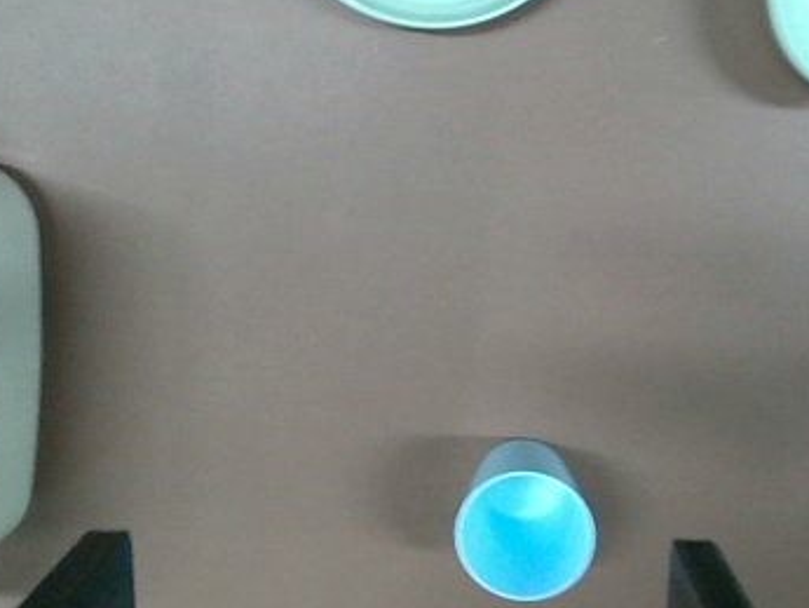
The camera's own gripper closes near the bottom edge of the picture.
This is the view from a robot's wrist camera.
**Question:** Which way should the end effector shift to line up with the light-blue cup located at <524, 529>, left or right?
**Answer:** Right, judging by the image.

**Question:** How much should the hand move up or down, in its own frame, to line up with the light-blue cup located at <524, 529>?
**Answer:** It's 153 mm down in the gripper's frame.

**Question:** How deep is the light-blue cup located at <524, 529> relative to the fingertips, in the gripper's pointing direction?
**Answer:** Approximately 399 mm.

